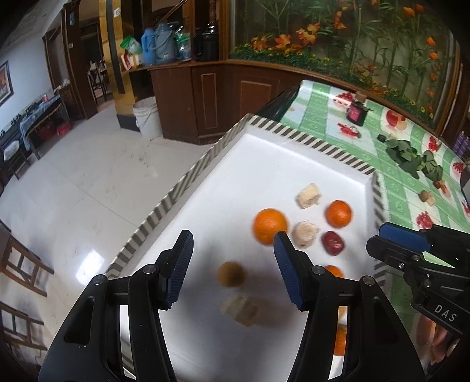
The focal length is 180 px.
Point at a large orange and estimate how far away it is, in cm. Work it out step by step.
Location: (269, 225)
Edges: (255, 237), (282, 213)
Span in pixels = √((282 − 255)² + (237 − 213)²) = 36 px
Real span ≈ 3.4 cm
Distance from the camera = focal length × real span / span in pixels = 180 × 3.4 / 36 = 17.0 cm
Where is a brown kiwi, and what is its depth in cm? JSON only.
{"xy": [231, 273], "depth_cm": 15.0}
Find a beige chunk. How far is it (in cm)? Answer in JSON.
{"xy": [238, 308], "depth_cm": 10.9}
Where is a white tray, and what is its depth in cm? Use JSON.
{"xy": [308, 141], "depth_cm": 24.7}
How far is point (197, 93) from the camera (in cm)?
121.6
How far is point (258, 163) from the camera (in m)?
0.246
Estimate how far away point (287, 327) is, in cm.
12.0
